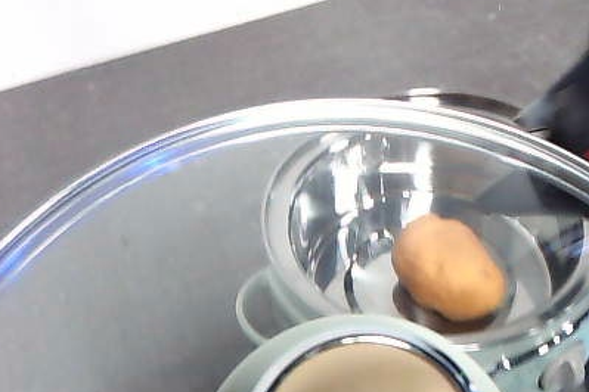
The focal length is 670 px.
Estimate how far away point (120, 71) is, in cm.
79.0
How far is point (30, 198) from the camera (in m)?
0.671
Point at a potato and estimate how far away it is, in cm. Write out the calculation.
Pixel: (448, 266)
Edge pixels: (408, 223), (486, 318)
Size in pixels = sqrt((486 - 408)^2 + (318 - 223)^2) = 123 px
Physical size ≈ 8.4 cm
Depth = focal length * physical size / size in pixels = 670 * 8.4 / 123 = 45.8 cm
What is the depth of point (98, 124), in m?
0.734
